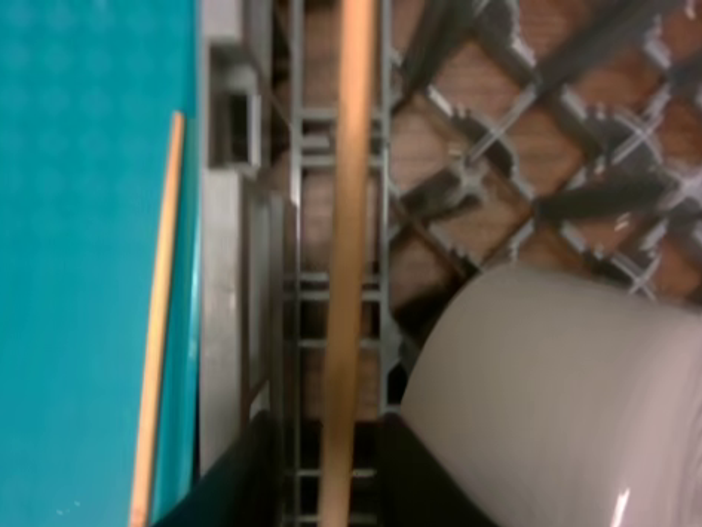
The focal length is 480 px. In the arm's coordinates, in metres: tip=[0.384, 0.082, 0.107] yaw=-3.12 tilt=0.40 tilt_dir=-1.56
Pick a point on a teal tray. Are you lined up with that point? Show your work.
Teal tray: pixel (21, 91)
Going straight down, the gripper lands at: (325, 341)
Error right in the image ≈ -0.131 m
Error up in the image ≈ 0.107 m
Image right, in the arm's axes = (cos(yaw), sin(yaw)) = (cos(-3.12), sin(-3.12)) = (-1.000, -0.022)
Image up, in the arm's axes = (-sin(yaw), cos(yaw)) = (0.022, -1.000)
Move = error right · image right + error up · image up = -0.131 · (-1.000, -0.022) + 0.107 · (0.022, -1.000) = (0.133, -0.104) m
Target = tip + move = (0.384, 0.082) + (0.133, -0.104) = (0.517, -0.022) m
Distance to move = √(0.133² + (-0.104)²) = 0.169 m
Lined up (within 0.02 m)? 0.169 ≥ 0.02, so no
